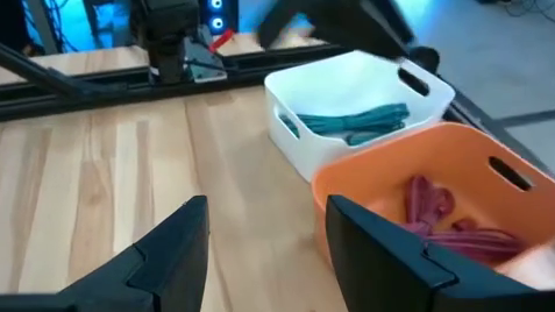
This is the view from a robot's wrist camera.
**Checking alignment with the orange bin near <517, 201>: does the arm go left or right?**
The answer is right.

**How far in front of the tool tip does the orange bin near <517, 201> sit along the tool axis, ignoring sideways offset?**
Estimated 22.5 centimetres.

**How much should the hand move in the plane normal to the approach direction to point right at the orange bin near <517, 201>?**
Move the gripper 25.5 centimetres right and 11.6 centimetres down.

